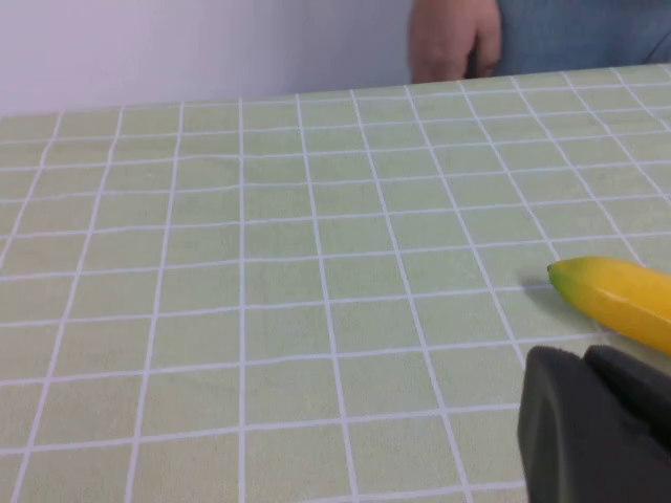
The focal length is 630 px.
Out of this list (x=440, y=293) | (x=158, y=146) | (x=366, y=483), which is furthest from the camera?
(x=158, y=146)

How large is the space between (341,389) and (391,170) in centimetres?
20.6

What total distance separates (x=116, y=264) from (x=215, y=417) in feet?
0.456

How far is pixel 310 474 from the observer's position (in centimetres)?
29.6

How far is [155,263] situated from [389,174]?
0.184 metres

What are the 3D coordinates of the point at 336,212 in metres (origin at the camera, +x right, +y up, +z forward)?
(0.003, 0.037, 0.443)

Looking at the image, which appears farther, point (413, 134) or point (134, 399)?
point (413, 134)

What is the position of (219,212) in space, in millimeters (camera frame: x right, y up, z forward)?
(-78, 37, 444)

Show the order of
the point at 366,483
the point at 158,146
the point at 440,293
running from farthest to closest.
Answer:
the point at 158,146 > the point at 440,293 > the point at 366,483

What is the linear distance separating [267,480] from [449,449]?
0.087m

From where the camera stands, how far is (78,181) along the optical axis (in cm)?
47.4

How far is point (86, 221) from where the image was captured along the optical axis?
1.440 feet

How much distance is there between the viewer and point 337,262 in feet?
1.326

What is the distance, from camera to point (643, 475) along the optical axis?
0.068m

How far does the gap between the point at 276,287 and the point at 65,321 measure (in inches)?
4.82

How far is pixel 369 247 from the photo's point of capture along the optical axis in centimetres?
41.5

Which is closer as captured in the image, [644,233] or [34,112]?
[644,233]

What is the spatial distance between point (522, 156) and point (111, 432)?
1.155ft

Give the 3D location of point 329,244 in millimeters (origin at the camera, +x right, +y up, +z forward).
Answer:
(-1, 14, 417)

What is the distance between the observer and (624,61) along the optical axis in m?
0.635

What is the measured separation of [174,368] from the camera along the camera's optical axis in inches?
13.51

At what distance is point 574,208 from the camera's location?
0.443m

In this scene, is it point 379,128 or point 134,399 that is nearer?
point 134,399
